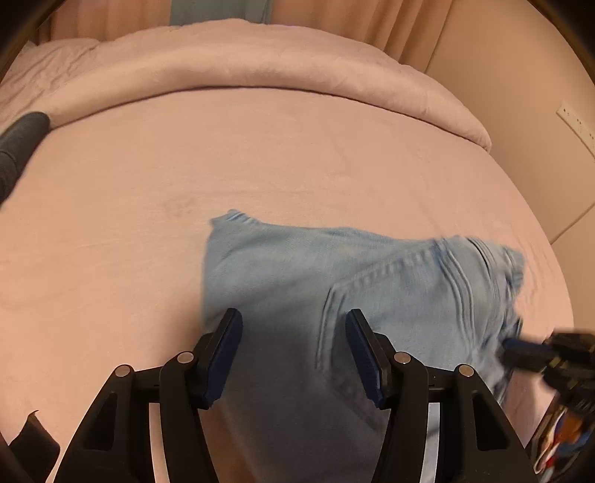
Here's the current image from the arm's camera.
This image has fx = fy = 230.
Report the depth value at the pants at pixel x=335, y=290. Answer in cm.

Approx. 12.5 cm.

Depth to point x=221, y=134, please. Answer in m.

Approx. 0.235 m.

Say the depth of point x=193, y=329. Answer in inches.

Approx. 4.8 in.

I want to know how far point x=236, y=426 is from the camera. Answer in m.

Approx. 0.089 m.

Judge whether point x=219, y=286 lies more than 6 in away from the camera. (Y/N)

N.

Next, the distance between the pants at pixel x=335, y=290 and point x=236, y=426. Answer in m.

Approx. 0.092 m.

